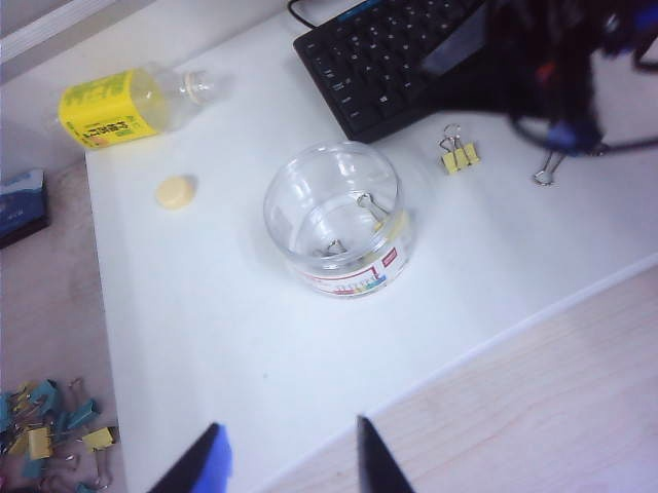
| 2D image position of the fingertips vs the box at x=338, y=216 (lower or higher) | lower |
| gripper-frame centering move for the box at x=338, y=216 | 0.7 cm right, 8.7 cm down |
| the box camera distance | 39.2 cm |
